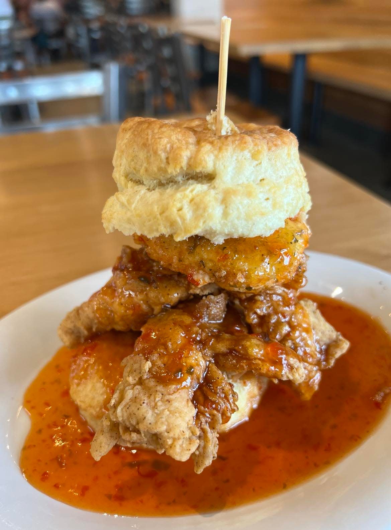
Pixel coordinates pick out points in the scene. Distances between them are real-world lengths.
What's the as-the-crow-flies distance from the spot at pixel column 170, row 257 to the spot at pixel column 177, row 279?
about 2.6 cm
Say the depth of the golden biscuit crust near column 204, row 179.
about 25.0 cm
What's farther from the viewpoint: the spot at pixel column 177, row 279 or the wooden skewer near column 222, row 73?
the spot at pixel column 177, row 279
Tell me the distance from the camera to the spot at pixel column 170, row 257.
about 26.7 cm
Could you estimate how far the fried chicken piece near column 188, row 381 is from the camera?
about 25.4 cm
Guess how far the spot at pixel column 358, row 442 is from the lens.
about 26.6 cm
How far is the spot at pixel column 181, row 391 from me, looking through this camera?
about 24.9 cm
